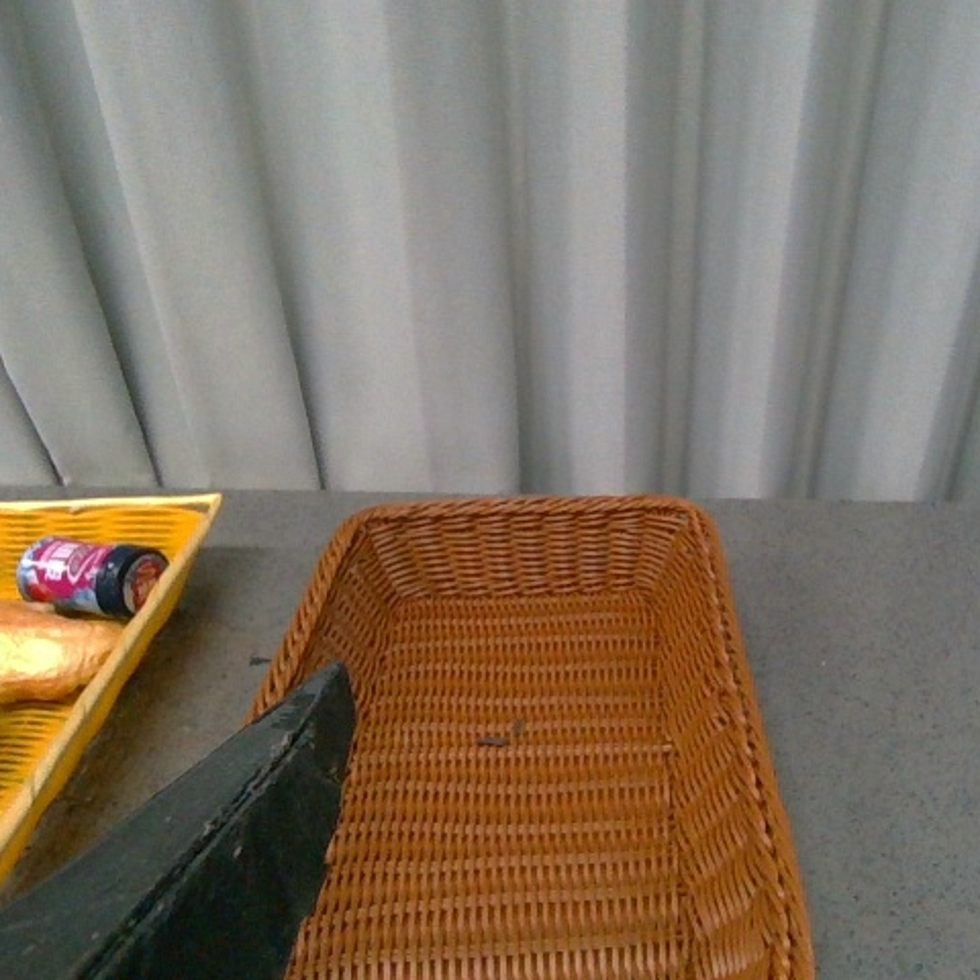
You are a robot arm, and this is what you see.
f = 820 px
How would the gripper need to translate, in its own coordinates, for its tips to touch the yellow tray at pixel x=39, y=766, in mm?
left by 275, then down by 229, then forward by 189

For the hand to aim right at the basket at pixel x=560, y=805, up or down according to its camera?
down

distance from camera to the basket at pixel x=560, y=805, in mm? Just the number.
407

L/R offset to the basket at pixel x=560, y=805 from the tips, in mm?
left by 31

